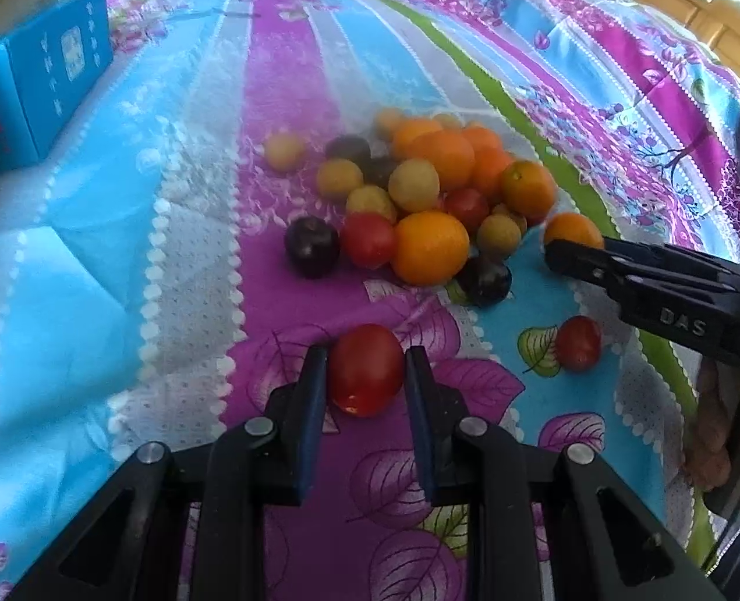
[request] How far is the loose tomato at (578, 343) from me, looking through this camera (inches)?
[reply] Roughly 5.9 in
[request] Locate a striped flowered bedspread and estimate the distance from the camera (inches).
[reply] (204, 195), 6.2 in
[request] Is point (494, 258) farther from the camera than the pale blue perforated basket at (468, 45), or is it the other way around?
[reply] Not in view
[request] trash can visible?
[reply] Nope
[request] how far away is point (283, 256) from the camera in this shot
[inches]
[reply] Roughly 6.1 in
[request] Which lies at a shorter distance from the camera: point (250, 43) or the red tomato at (365, 369)?
[reply] The red tomato at (365, 369)
